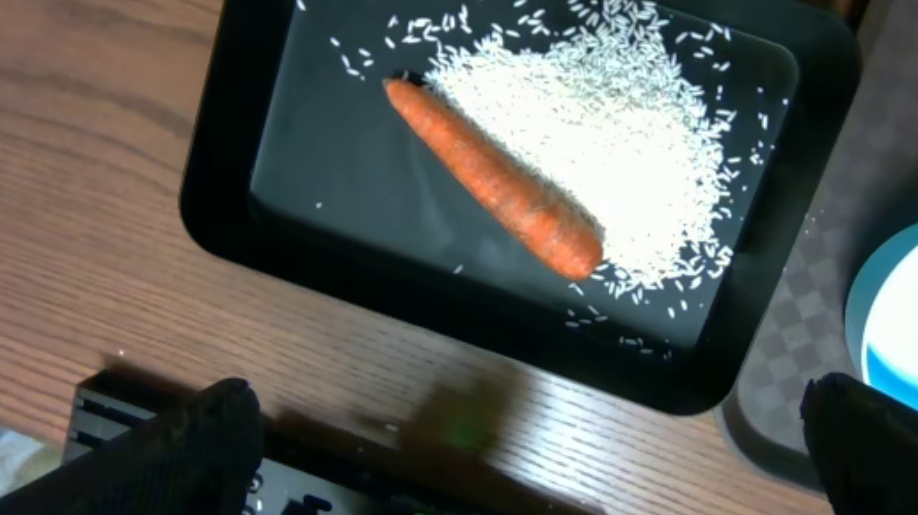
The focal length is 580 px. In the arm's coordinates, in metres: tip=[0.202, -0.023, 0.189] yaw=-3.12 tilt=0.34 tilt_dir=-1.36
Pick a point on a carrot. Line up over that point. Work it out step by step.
Carrot: pixel (537, 217)
Going straight down, the gripper lands at: (551, 233)
Gap right in the image ≈ -0.006 m
Gap up in the image ≈ 0.007 m
Image right, in the arm's axes = (cos(yaw), sin(yaw)) = (cos(-3.12), sin(-3.12)) = (-1.000, -0.022)
Image up, in the arm's axes = (-sin(yaw), cos(yaw)) = (0.022, -1.000)
Move = gap right * image right + gap up * image up = -0.006 * (-1.000, -0.022) + 0.007 * (0.022, -1.000) = (0.006, -0.007) m
New position = tip + move = (0.202, -0.023) + (0.006, -0.007) = (0.208, -0.030) m
Length of the move = sqrt(0.006^2 + (-0.007)^2) = 0.009 m
Lined up already (within 0.02 m)? 0.009 < 0.02, so yes
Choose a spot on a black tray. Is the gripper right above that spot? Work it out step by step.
Black tray: pixel (340, 247)
Going straight down, the gripper lands at: (551, 233)
Gap right in the image ≈ -0.111 m
Gap up in the image ≈ -0.016 m
Image right, in the arm's axes = (cos(yaw), sin(yaw)) = (cos(-3.12), sin(-3.12)) = (-1.000, -0.022)
Image up, in the arm's axes = (-sin(yaw), cos(yaw)) = (0.022, -1.000)
Move = gap right * image right + gap up * image up = -0.111 * (-1.000, -0.022) + (-0.016) * (0.022, -1.000) = (0.111, 0.018) m
New position = tip + move = (0.202, -0.023) + (0.111, 0.018) = (0.313, -0.005) m
Length of the move = sqrt(0.111^2 + 0.018^2) = 0.112 m
Lined up (within 0.02 m)? 0.112 >= 0.02, so no
